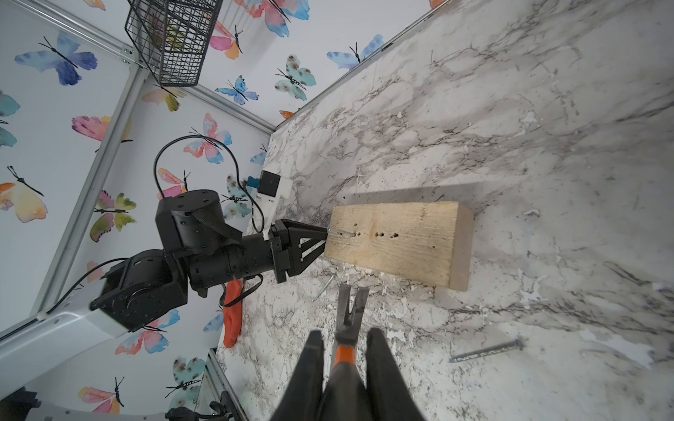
Between the nail at (342, 233) and point (289, 47), the object deeper in the scene is point (289, 47).
The segment joining the nail at (342, 233) and the block at (401, 244) has a length of 10.3 cm.
Measured from the camera, the block at (401, 244) is 25.8 cm away.
